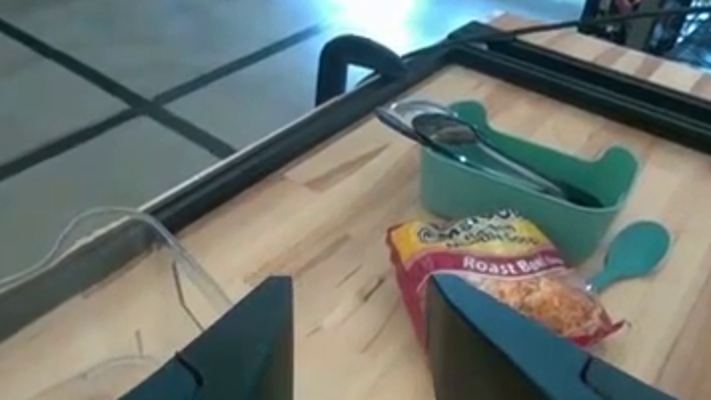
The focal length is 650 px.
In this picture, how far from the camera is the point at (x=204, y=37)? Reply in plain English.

I'd estimate 287.1 centimeters.

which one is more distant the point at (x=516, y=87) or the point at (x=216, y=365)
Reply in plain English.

The point at (x=516, y=87).

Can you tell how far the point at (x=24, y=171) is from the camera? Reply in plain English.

Looks like 199.9 centimeters.

